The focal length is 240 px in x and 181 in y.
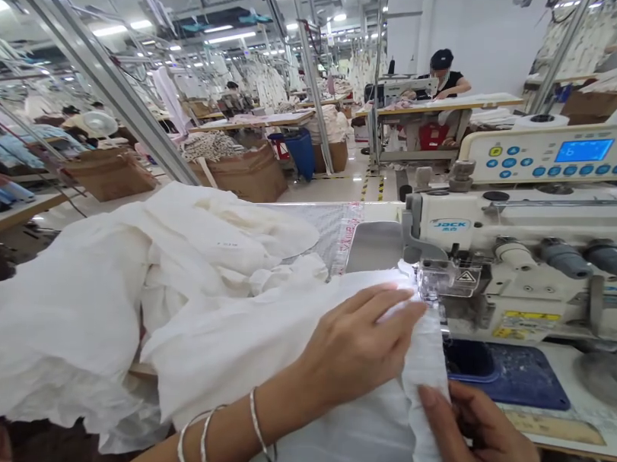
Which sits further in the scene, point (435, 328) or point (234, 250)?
point (234, 250)

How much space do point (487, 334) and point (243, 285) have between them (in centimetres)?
34.5

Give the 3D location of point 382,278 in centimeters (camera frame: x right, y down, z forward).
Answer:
(9.0, 7.6, 28.0)

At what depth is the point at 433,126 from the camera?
2.217 metres

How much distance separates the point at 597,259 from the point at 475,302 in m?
0.120

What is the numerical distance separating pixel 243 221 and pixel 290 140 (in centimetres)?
178.4

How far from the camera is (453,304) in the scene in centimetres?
25.7

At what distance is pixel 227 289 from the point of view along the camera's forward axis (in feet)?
1.349

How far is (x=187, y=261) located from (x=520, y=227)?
1.443 feet

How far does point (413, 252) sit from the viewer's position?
21.7 centimetres

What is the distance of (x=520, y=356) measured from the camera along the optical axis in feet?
0.862

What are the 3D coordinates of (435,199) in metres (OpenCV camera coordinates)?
(0.109, -0.036, 0.190)

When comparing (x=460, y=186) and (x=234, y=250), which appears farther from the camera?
(x=234, y=250)

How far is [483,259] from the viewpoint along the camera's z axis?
206 mm

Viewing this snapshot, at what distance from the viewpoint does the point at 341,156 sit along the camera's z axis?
250.1cm

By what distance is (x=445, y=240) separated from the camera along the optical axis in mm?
206

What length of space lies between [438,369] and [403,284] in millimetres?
98

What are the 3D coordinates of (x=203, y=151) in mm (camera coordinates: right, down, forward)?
(-707, -723, 1701)

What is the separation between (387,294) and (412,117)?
7.264 feet

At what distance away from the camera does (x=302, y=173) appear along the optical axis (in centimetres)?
229.8
